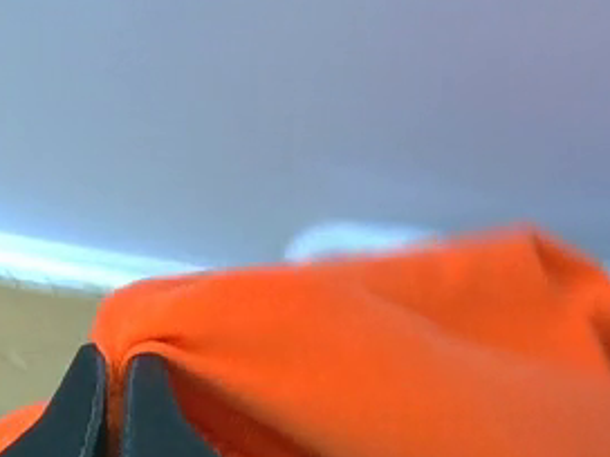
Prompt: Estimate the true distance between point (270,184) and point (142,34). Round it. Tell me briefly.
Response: approx 0.14 meters

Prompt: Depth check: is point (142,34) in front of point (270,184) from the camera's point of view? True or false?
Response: True

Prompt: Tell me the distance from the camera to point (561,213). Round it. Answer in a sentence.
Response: The depth is 0.58 meters.

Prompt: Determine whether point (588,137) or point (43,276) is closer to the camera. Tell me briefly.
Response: Closer: point (588,137)

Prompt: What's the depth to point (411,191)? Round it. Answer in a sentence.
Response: Point (411,191) sits about 0.58 meters away.

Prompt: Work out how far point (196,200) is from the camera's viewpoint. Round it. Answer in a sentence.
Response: The camera is 0.63 meters from point (196,200).

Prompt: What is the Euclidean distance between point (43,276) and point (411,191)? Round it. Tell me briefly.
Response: Around 0.29 meters.

